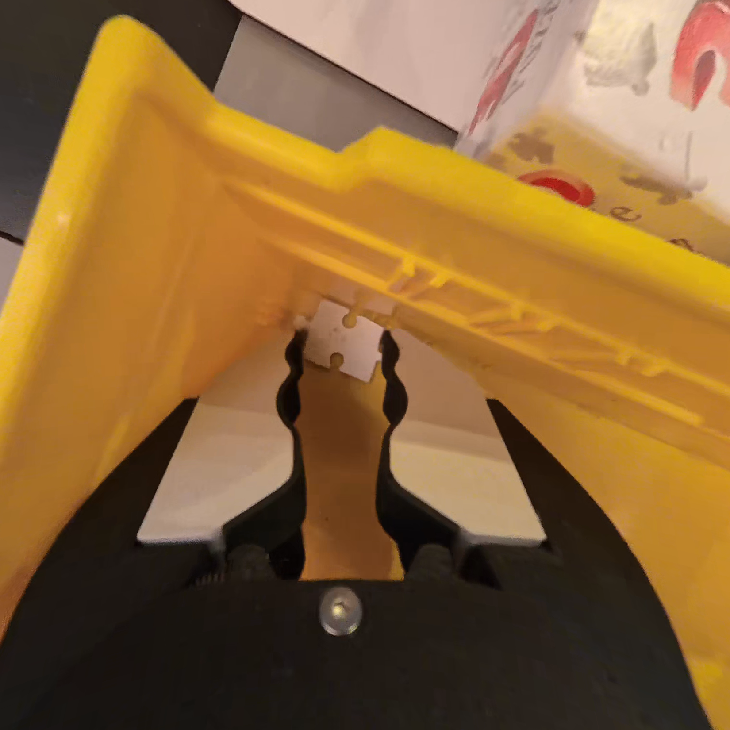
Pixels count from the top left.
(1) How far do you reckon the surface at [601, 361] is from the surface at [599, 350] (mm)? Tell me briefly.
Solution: Just about 10 millimetres.
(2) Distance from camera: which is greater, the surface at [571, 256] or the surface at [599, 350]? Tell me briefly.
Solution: The surface at [599, 350] lies farther out.
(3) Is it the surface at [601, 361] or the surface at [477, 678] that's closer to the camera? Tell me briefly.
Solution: I'd say the surface at [477, 678].
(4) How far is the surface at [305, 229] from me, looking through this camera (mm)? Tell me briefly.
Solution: The camera is 71 millimetres from the surface at [305, 229].
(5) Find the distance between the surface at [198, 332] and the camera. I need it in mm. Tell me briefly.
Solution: Depth: 83 millimetres.
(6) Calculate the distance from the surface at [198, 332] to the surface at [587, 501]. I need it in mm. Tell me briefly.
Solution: It comes to 89 millimetres.
